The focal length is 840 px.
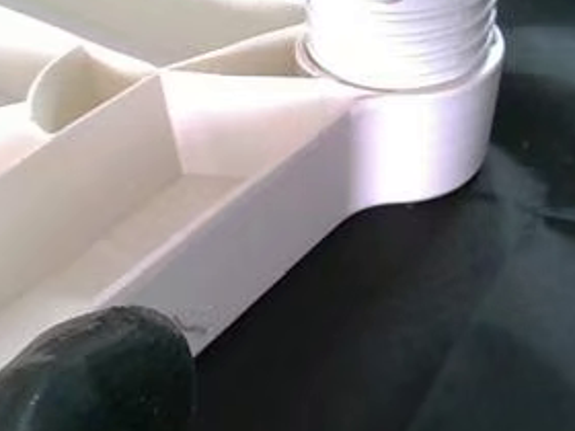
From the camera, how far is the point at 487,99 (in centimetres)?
23.8

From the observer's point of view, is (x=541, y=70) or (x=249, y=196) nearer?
(x=249, y=196)

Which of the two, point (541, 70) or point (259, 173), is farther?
point (541, 70)

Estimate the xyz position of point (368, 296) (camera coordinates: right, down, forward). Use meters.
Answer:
(0.022, 0.022, 0.225)

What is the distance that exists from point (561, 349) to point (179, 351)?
0.453 feet

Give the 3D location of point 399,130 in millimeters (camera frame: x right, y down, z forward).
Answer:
(30, -23, 230)

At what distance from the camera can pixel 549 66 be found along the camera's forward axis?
29.8 centimetres

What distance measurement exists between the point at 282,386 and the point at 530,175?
4.24 inches

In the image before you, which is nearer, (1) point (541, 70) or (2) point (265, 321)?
(2) point (265, 321)

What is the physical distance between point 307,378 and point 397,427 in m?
0.03

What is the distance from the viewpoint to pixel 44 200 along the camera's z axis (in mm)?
216

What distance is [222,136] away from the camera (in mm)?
242

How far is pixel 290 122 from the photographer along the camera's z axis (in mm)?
234

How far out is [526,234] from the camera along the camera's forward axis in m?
0.24

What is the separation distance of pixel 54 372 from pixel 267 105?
0.17 m

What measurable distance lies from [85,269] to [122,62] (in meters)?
0.06

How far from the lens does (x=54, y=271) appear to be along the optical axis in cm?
22.5

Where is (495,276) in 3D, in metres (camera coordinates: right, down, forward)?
(0.057, 0.017, 0.227)

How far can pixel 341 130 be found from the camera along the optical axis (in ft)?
0.74

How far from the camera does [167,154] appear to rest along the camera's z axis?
0.24 meters

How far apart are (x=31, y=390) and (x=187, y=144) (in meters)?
0.18
